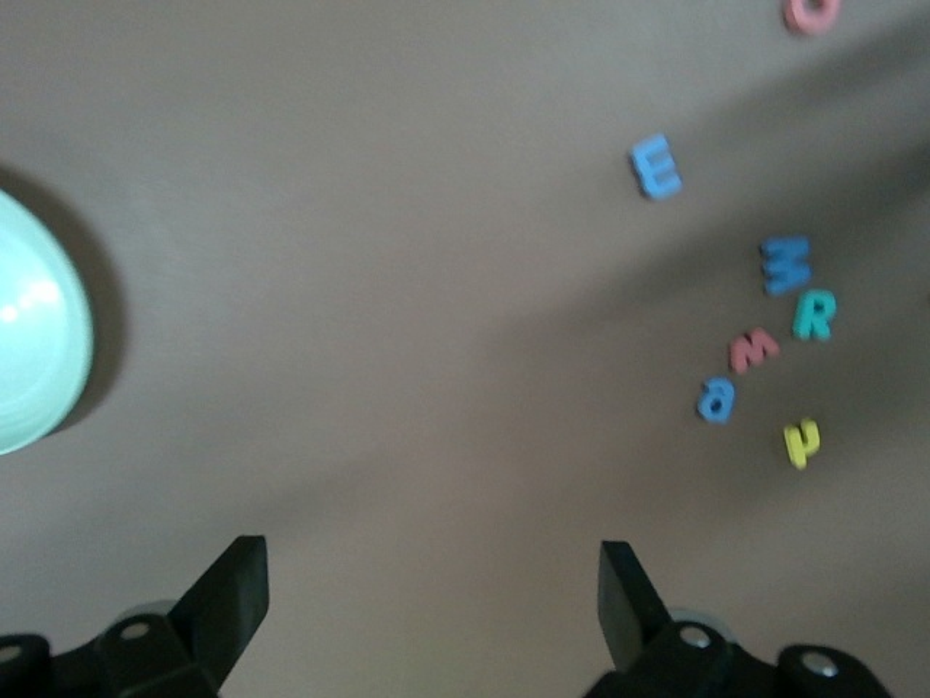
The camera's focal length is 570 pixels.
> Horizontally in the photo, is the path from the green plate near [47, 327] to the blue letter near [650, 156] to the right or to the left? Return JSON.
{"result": "right"}
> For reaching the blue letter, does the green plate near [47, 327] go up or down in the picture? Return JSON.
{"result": "up"}
